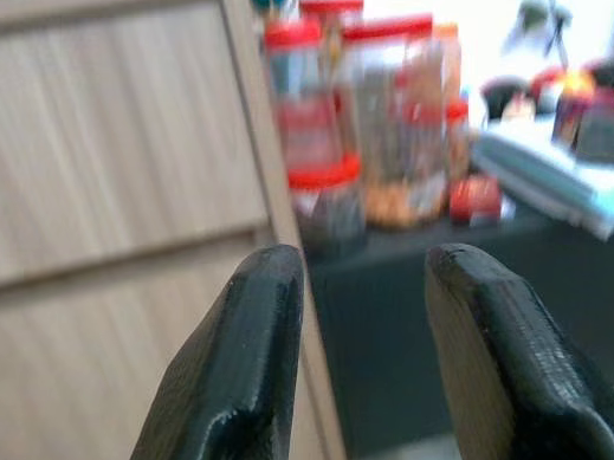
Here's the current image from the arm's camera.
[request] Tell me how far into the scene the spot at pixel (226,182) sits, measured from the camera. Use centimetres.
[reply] 33.6
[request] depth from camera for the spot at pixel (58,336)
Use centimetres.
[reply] 36.9
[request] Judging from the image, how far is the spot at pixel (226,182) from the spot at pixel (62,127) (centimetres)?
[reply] 10.6
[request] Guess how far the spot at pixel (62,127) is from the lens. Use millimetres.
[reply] 305
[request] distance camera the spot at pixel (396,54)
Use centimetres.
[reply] 57.8
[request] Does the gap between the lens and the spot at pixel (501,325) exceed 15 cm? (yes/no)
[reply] no
